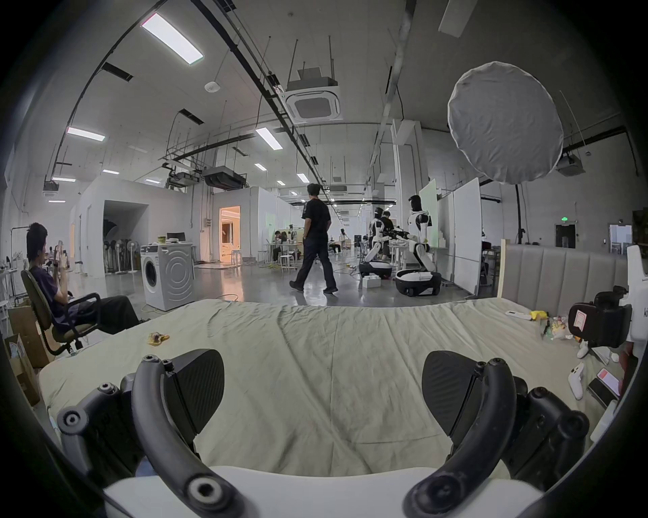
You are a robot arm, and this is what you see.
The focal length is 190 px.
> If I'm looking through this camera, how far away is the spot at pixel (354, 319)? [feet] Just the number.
2.7
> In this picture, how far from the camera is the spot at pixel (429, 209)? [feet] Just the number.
12.0
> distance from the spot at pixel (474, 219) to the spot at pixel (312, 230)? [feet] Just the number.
8.5
